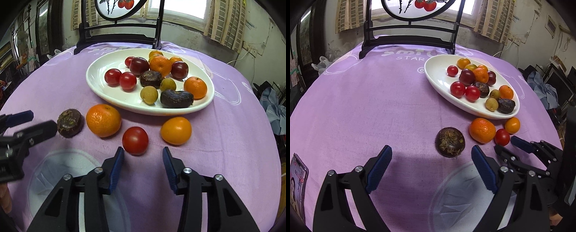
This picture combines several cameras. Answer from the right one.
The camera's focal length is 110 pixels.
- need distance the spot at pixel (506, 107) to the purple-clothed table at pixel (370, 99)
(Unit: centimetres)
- 27.2 centimetres
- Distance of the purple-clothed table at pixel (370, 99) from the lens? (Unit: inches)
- 7.3 inches
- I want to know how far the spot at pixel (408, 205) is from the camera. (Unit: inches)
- 3.9 inches
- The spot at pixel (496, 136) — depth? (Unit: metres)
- 0.163 metres
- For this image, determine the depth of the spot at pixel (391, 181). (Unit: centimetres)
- 11.4 centimetres
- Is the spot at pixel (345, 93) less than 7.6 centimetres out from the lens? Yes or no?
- no
